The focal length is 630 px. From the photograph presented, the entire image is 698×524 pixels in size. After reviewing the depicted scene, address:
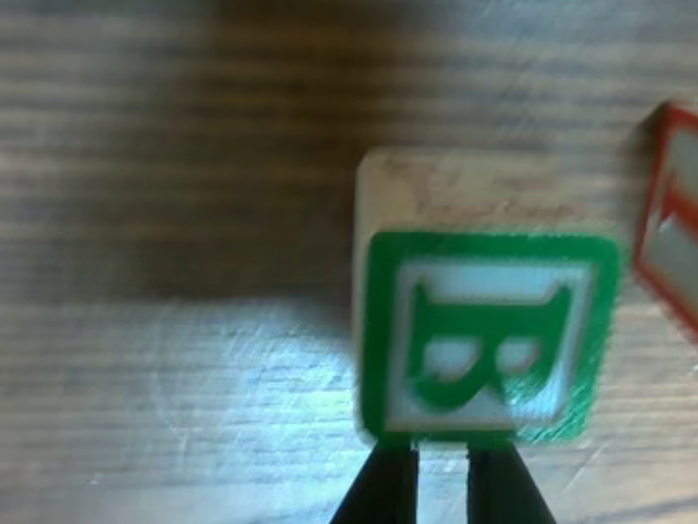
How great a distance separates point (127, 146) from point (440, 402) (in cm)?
5.7

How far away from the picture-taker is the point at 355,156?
3.67 inches

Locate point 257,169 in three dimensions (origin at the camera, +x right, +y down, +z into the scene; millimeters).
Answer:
(-13, -14, 94)

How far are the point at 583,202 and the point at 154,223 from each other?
6.6 cm

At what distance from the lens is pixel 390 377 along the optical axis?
73mm

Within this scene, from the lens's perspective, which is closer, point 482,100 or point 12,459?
point 482,100

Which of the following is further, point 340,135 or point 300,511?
point 300,511

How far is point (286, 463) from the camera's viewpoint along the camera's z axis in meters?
0.12

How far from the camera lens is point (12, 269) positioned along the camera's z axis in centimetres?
10.1

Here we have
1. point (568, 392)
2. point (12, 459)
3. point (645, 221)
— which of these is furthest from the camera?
point (12, 459)

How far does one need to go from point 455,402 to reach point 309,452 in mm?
50

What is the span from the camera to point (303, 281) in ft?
0.33

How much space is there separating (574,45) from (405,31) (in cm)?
2.5

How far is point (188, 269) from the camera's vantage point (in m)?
0.10

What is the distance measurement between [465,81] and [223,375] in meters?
0.06

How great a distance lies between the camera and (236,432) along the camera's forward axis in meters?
0.11

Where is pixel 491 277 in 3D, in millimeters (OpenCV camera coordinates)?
(16, 2, 69)

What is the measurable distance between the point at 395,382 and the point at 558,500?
7.0cm

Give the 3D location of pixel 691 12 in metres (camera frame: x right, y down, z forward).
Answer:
(0.050, -0.036, 0.083)

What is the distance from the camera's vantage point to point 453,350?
71 millimetres

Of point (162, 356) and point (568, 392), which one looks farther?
point (162, 356)

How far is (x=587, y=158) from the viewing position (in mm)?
93

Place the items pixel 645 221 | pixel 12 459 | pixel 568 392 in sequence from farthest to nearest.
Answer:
pixel 12 459 > pixel 645 221 > pixel 568 392
